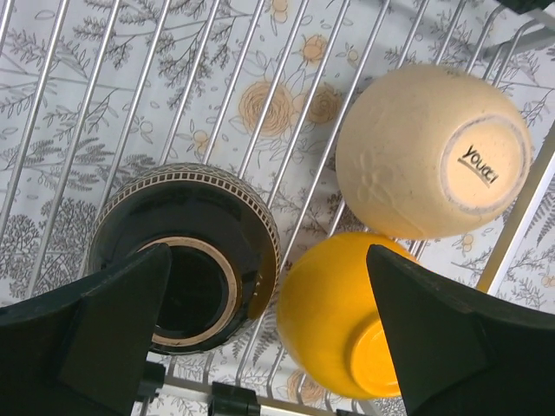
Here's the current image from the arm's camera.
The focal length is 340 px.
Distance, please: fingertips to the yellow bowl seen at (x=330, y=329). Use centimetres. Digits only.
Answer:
7.1
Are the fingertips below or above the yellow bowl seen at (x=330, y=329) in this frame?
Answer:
above
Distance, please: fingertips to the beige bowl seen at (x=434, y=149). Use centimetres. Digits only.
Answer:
9.4
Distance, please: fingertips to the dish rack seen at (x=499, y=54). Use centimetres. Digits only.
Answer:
24.8
